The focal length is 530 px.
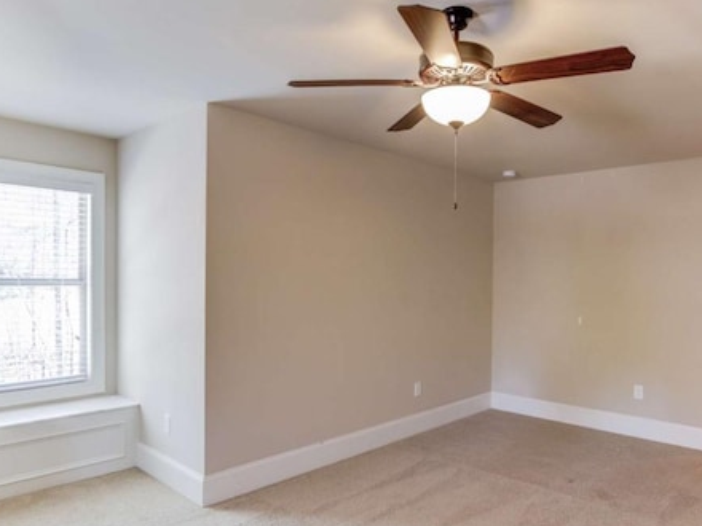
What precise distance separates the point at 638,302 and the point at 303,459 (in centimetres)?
318

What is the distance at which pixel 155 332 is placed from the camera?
384 centimetres

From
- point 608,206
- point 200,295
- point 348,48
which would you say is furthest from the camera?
point 608,206

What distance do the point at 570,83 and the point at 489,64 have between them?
875 millimetres

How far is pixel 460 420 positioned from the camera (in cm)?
502

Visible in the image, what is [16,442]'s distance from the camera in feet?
11.7

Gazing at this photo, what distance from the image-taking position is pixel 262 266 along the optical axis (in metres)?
3.62

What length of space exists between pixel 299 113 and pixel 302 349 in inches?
63.1

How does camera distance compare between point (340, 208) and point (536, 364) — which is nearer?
point (340, 208)

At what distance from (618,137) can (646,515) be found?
8.29ft

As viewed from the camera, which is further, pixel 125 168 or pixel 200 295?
pixel 125 168

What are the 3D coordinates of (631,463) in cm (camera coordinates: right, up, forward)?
(212, -152, 375)

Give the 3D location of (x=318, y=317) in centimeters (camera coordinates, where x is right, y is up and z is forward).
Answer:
(-23, -41, 393)

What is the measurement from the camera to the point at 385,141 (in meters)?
4.08

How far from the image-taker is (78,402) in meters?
4.10

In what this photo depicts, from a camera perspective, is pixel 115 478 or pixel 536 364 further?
pixel 536 364

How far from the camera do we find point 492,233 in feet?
18.3

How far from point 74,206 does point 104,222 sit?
8.7 inches

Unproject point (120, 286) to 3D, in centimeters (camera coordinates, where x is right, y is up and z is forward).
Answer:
(-174, -19, 430)

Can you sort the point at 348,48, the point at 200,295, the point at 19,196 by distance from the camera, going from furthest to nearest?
the point at 19,196
the point at 200,295
the point at 348,48

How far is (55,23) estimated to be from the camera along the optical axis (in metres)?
2.40

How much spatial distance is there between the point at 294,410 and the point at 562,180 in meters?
3.34

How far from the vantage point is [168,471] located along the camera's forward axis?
363cm
